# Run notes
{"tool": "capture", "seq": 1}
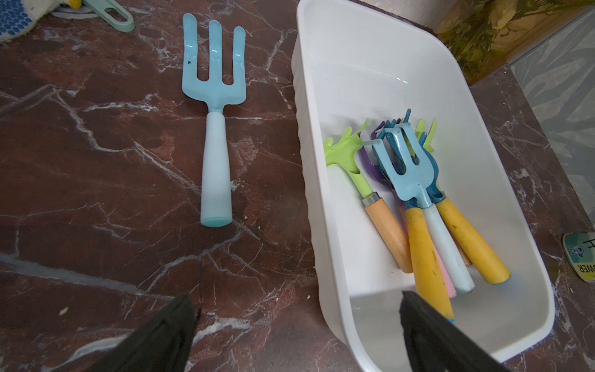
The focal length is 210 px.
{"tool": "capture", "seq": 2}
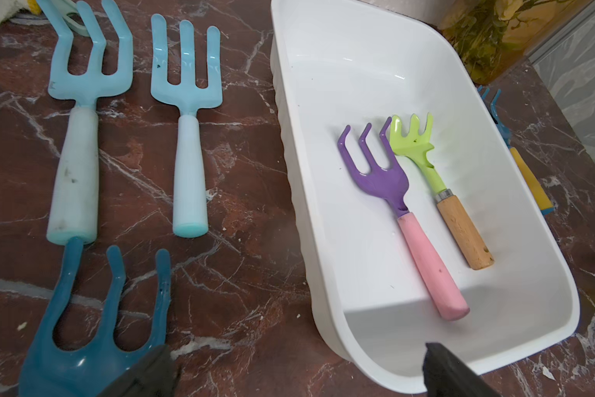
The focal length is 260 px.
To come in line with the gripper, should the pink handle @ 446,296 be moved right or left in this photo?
left
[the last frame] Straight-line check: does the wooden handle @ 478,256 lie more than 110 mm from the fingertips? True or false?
true
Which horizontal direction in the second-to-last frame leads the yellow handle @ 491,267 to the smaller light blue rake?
left
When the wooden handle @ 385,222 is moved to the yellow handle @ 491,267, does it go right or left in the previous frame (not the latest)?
right
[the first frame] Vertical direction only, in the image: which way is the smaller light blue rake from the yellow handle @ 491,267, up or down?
up
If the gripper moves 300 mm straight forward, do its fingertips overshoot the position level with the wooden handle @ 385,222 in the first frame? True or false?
true
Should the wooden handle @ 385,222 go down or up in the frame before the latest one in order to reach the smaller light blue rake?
up
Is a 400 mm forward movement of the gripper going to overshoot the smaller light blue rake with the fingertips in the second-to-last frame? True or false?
true
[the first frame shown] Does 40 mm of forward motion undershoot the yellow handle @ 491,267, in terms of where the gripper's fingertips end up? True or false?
true
